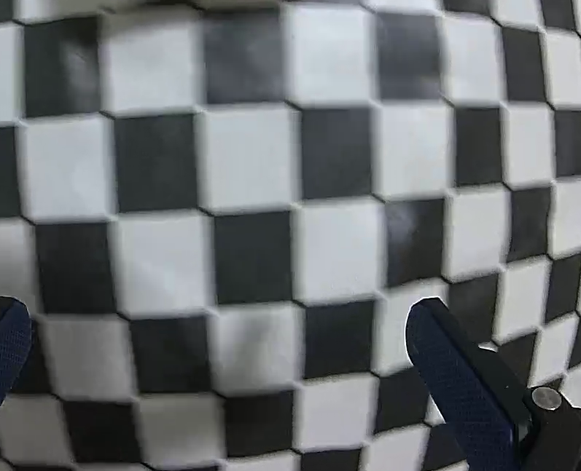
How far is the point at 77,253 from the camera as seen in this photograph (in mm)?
189

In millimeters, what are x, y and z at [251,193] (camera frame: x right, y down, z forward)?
(-17, -19, 203)

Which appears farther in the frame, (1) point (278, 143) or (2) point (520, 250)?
(2) point (520, 250)

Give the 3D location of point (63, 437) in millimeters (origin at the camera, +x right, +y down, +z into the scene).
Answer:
(-119, 117, 208)

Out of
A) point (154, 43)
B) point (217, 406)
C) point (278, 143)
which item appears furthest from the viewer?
point (217, 406)

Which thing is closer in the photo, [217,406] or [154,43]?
[154,43]

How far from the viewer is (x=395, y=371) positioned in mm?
244

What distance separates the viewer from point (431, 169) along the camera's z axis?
223mm

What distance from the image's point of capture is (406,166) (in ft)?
0.718

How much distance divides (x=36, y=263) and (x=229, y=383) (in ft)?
0.369

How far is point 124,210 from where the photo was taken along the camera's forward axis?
7.49 inches

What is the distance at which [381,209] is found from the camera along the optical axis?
220 mm

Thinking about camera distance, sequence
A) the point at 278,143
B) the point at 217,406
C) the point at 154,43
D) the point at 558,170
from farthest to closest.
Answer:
1. the point at 558,170
2. the point at 217,406
3. the point at 278,143
4. the point at 154,43

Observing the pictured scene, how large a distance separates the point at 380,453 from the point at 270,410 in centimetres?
8.5

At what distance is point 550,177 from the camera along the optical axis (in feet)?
0.804

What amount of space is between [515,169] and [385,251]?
94mm

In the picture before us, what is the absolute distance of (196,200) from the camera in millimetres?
197

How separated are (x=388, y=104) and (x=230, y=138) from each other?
7.9 cm

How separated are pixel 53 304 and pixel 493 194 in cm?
23.7

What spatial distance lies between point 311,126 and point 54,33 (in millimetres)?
127

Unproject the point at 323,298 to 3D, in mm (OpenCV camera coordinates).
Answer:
(17, 31, 223)

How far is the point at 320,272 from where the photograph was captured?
0.219 meters

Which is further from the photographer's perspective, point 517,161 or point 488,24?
point 517,161
